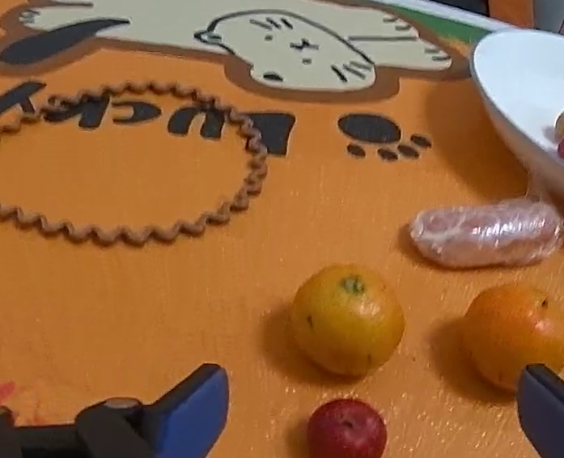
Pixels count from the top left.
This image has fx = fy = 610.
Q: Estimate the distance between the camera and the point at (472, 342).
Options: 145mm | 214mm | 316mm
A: 214mm
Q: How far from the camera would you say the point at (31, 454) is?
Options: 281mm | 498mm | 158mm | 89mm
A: 89mm
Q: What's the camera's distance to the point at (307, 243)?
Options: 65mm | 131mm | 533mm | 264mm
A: 264mm
